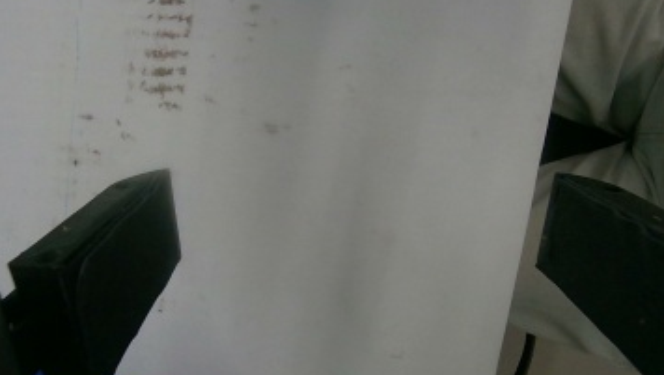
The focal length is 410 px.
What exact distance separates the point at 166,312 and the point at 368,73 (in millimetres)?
204

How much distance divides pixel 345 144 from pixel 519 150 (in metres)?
0.103

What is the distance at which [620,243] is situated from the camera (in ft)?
0.234

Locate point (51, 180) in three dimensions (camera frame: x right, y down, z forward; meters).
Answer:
(-0.191, -0.005, 0.267)

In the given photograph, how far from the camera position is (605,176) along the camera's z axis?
1.283 feet

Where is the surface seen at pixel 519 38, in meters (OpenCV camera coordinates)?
(0.109, -0.087, 0.236)

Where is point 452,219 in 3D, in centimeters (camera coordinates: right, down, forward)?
(7.3, 1.9, 25.0)

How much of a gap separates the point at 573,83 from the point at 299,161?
0.955 feet

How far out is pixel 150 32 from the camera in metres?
0.251

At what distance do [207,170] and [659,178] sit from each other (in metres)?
0.382

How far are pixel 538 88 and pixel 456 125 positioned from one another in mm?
51

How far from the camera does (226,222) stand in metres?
0.261

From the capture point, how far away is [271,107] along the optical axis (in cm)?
25.0

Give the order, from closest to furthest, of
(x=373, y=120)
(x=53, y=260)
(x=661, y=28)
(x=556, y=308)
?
1. (x=53, y=260)
2. (x=373, y=120)
3. (x=661, y=28)
4. (x=556, y=308)

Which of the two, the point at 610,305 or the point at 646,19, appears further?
the point at 646,19

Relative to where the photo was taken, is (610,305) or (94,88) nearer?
(610,305)

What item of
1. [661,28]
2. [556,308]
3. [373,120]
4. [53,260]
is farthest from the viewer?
[556,308]

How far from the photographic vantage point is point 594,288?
0.078 meters

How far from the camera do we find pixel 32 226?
0.893 feet

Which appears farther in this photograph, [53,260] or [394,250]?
[394,250]

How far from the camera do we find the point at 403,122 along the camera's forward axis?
0.806ft

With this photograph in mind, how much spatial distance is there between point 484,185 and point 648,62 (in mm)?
231

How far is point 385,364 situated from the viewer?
262 millimetres
